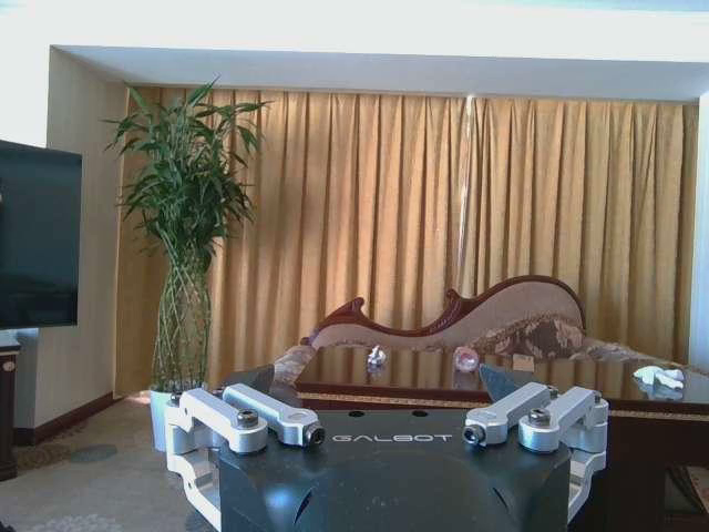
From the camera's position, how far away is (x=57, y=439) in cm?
256.0

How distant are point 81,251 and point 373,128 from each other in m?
2.15

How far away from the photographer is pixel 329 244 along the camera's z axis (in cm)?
322.3

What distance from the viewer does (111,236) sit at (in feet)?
10.20

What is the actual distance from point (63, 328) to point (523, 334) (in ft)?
8.97

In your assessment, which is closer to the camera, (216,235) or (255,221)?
(216,235)

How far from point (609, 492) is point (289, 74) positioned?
108.46 inches

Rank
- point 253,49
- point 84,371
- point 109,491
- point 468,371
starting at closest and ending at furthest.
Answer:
1. point 468,371
2. point 109,491
3. point 253,49
4. point 84,371

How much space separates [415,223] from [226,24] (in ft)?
5.64

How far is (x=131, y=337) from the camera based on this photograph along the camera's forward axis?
321.0 cm

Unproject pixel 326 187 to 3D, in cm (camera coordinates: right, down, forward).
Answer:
(-22.2, -61.9, 321.7)

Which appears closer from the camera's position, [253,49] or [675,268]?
[253,49]

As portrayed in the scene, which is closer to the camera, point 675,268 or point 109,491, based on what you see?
point 109,491

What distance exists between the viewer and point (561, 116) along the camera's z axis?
125.29 inches

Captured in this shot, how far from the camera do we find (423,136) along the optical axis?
3.18 metres

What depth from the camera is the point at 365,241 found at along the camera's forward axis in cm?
319.6

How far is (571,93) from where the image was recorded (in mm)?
2982

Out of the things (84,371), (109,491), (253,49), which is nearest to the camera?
(109,491)

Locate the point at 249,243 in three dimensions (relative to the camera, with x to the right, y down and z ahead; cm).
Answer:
(-79.0, -21.3, 323.7)

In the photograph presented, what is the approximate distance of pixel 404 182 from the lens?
3.21 meters

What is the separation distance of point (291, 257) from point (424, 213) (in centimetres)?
103.1

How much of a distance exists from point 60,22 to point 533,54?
2.64 m

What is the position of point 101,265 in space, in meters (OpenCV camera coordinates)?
(-1.771, -0.045, 3.011)
